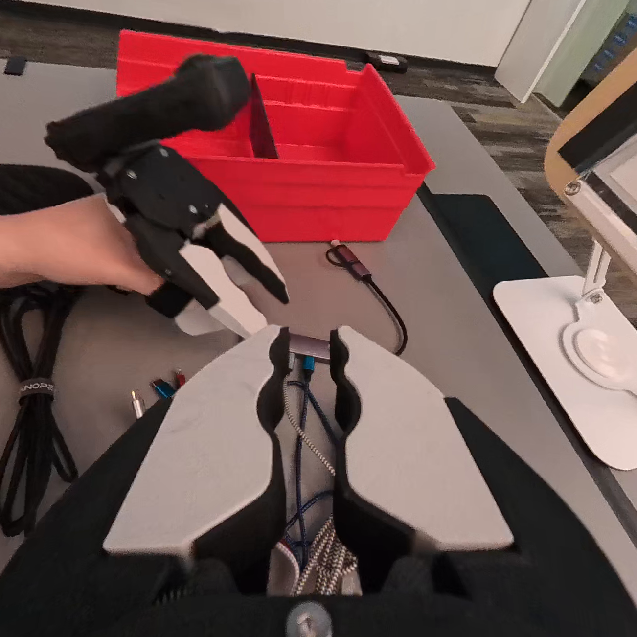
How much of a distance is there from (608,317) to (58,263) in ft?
1.822

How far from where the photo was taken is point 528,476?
0.073 metres

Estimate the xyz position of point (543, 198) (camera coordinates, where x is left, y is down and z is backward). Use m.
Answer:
(-1.208, -0.629, -2.204)

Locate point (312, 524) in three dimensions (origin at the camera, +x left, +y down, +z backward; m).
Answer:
(0.004, 0.146, -0.265)

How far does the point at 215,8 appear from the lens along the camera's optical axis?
7.903ft

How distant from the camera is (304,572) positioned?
0.230 meters

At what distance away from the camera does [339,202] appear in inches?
15.83

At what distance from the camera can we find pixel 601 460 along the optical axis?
1.144 ft

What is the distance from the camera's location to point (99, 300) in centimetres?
34.4

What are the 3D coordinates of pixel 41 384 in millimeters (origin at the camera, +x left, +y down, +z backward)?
(192, 47, -268)

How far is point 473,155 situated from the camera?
65.8cm

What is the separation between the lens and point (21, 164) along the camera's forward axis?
1.377 feet

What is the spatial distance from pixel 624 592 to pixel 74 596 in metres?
0.080

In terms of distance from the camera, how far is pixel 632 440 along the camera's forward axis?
36.6cm
